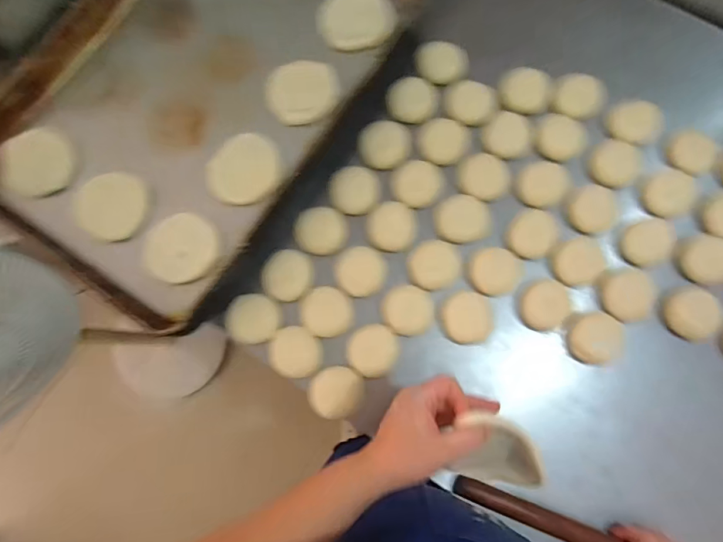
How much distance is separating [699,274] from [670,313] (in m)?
0.069

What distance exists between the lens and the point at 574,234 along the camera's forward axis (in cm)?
58.5

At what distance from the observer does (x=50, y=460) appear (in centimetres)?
152.5

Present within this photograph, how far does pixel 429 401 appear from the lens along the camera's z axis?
15.78 inches

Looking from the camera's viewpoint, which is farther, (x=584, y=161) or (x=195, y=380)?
(x=195, y=380)

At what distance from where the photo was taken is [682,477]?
536 millimetres

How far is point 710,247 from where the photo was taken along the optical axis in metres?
0.574

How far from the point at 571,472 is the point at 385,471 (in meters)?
0.313

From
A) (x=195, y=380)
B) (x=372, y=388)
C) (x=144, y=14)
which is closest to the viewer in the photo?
(x=372, y=388)

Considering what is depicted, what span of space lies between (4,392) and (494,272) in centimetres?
75.7

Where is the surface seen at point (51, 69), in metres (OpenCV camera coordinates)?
(-0.429, -0.279, 0.590)

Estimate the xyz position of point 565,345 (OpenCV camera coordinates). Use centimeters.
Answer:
(26.8, 9.8, 56.0)

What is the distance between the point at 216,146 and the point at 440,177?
314 millimetres

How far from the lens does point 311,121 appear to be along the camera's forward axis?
0.600 metres

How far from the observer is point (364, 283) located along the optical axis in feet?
1.906

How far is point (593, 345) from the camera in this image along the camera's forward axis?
21.79 inches

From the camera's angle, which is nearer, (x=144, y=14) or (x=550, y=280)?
(x=550, y=280)

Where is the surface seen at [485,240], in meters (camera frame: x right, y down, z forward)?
(0.170, -0.042, 0.584)

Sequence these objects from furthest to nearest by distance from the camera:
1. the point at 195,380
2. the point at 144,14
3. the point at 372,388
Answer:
the point at 195,380, the point at 144,14, the point at 372,388

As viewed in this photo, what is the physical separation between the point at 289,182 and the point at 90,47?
0.371 meters

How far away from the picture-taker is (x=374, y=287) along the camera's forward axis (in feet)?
1.910

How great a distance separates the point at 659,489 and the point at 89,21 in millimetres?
994

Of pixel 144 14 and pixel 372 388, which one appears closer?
pixel 372 388
